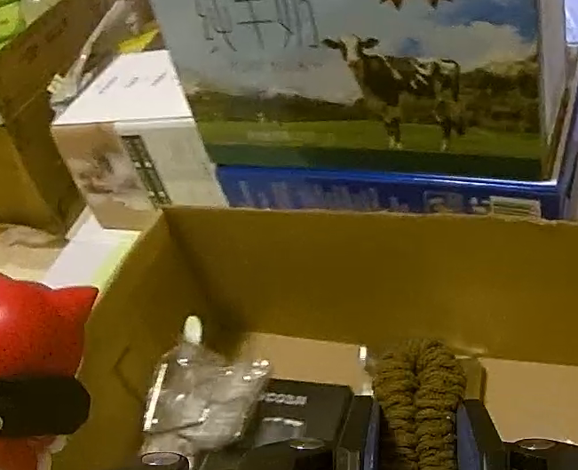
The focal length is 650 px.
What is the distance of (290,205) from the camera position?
0.537m

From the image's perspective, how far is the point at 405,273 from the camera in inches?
16.00

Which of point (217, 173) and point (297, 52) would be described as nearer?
point (297, 52)

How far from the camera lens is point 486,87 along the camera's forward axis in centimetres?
39.4

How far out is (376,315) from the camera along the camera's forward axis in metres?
0.447

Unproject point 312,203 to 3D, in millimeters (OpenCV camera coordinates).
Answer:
(19, -25, 524)

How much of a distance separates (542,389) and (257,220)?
216 mm

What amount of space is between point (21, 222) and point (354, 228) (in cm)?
112.1

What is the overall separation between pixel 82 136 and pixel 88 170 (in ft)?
0.137

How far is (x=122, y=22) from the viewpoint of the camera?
4.126 feet

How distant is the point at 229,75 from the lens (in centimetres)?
47.8

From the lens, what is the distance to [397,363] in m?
0.144

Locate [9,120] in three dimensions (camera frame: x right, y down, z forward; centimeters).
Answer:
(-53.8, -21.5, 117.4)

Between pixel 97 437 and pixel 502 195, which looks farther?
pixel 502 195

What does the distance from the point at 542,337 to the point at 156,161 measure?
0.364 meters

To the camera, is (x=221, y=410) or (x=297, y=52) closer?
(x=221, y=410)

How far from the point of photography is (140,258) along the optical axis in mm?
436
